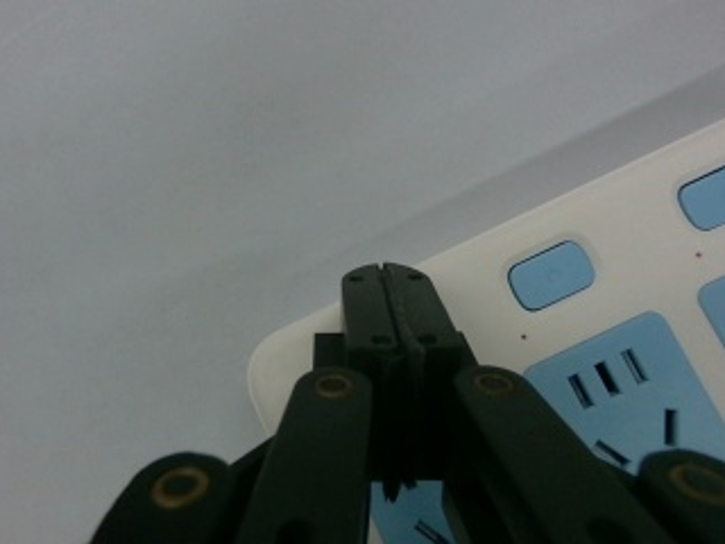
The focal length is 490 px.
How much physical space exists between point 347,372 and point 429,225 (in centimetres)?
8.3

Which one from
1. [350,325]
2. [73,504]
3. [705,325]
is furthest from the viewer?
[73,504]

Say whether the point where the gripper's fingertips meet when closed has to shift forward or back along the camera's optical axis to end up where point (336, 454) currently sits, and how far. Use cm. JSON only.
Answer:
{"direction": "back", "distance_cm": 5.6}

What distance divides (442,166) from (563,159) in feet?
0.12

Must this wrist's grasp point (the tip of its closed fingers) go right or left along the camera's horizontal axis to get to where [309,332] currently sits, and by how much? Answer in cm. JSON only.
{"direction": "left", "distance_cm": 1.8}

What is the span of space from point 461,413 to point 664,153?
8.8cm

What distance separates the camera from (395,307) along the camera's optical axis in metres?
0.09

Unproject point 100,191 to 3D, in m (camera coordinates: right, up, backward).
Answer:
(-0.085, 0.026, -0.156)

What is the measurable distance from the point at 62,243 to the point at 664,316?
0.17 meters

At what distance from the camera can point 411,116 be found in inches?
6.03

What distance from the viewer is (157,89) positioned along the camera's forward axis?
0.16 meters

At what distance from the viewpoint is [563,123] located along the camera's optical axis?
5.90 inches

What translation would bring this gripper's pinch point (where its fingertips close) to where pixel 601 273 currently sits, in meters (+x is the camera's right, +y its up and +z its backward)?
(0.050, 0.007, -0.001)

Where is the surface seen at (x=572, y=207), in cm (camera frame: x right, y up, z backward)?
(4.9, 1.5, -11.7)

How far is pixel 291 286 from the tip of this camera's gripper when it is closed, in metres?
0.04

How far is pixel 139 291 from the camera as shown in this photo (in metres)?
0.15

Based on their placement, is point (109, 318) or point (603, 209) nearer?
point (603, 209)

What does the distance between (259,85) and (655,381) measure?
0.14 m

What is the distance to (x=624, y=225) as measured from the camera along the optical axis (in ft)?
0.38

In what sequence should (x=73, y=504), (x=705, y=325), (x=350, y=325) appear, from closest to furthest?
(x=350, y=325) → (x=705, y=325) → (x=73, y=504)

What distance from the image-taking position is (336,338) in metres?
0.09

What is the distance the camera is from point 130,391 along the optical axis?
0.485ft

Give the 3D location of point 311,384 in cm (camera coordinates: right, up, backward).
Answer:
(-0.8, -1.7, -7.2)

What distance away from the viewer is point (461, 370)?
0.257 ft

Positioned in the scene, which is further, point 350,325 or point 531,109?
point 531,109

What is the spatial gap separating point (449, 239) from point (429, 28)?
0.223 ft
